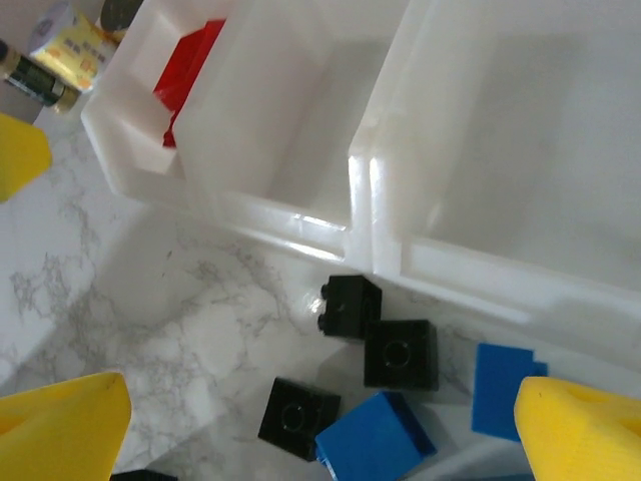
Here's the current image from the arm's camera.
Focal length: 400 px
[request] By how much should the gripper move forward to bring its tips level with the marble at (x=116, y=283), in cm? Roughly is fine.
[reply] approximately 21 cm
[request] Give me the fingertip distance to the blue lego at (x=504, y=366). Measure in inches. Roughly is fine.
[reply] approximately 3 in
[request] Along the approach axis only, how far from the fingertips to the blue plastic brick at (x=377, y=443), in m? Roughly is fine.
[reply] approximately 0.05 m
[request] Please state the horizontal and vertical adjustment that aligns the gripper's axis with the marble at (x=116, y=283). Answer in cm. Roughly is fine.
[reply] 17 cm left; 10 cm down
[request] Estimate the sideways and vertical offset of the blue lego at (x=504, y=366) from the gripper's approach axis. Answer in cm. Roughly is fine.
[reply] 7 cm right; 3 cm down
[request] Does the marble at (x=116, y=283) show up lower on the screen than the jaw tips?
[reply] no
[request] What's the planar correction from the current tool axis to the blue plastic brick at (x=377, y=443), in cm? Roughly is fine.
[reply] 2 cm right; 8 cm down
